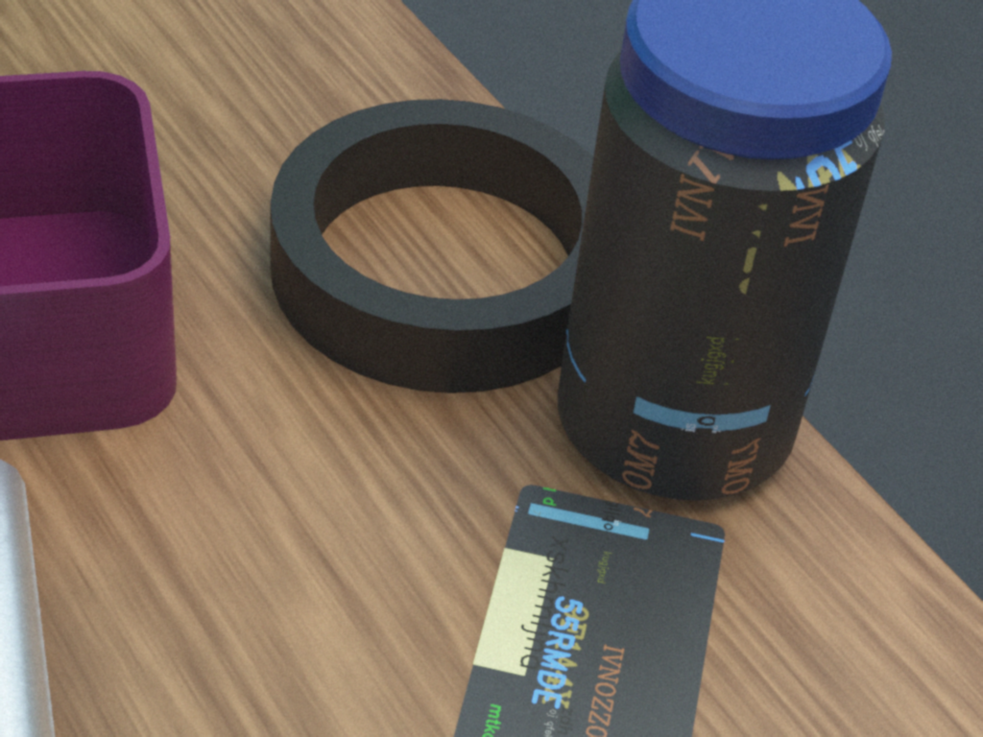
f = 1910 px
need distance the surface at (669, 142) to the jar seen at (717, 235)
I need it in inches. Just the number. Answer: 0.9
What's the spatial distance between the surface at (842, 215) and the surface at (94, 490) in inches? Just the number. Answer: 7.8
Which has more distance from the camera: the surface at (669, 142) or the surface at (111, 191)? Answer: surface at (111, 191)
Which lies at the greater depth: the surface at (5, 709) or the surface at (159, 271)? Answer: surface at (159, 271)
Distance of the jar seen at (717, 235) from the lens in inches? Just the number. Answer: 16.9
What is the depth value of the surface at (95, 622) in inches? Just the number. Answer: 18.0
